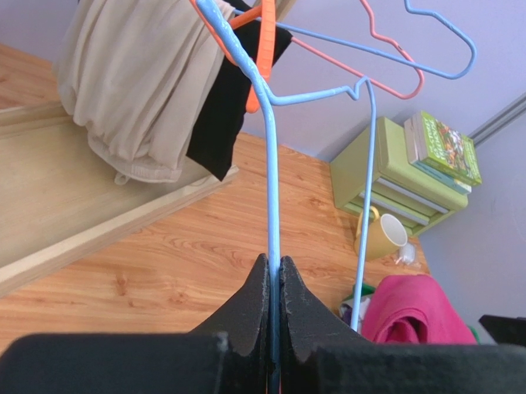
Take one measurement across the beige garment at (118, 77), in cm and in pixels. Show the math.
True size: about 19.6 cm
Opposite edges: (59, 55), (200, 108)
Size in pixels = sqrt((200 - 59)^2 + (108 - 55)^2) = 151 px
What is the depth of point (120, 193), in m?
0.63
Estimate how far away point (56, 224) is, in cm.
54.6
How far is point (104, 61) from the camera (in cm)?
45.2
